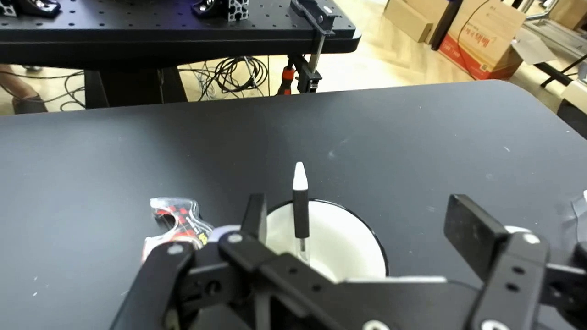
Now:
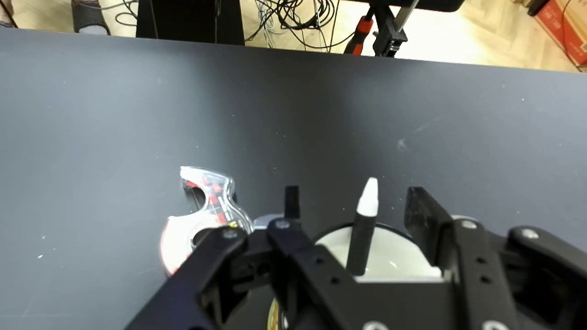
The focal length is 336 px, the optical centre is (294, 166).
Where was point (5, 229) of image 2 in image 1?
out of view
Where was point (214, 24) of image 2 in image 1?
[160, 92]
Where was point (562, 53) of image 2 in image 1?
[467, 75]
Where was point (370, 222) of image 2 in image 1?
[305, 194]
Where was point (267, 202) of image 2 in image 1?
[232, 214]
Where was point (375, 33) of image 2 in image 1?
[296, 77]
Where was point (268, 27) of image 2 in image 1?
[210, 94]
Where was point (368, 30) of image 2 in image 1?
[292, 77]
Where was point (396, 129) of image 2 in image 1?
[325, 144]
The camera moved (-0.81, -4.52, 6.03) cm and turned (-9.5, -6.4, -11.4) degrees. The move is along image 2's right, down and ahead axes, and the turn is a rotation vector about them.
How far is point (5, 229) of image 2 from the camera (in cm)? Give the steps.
In image 1: out of view, so can't triangulate
Estimated depth ≈ 22.5 cm
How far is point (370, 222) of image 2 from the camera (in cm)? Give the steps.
In image 1: (305, 194)
Lens distortion: small
Corrected for the turn = (305, 194) rotated by (9.5, 6.4, 11.4) degrees = (342, 144)
Disparity in y = 144 - 222 = -78 px
Pixels from centre = 144 - 166 = -22 px
Depth = (focal length · move down - pixels from centre · move ahead) / disparity = (336 · (-4.52) - (-22) · 6.03) / (-78) = (-1518.72 - (-132.66)) / (-78) = -1386.06 / (-78) = 17.8 cm
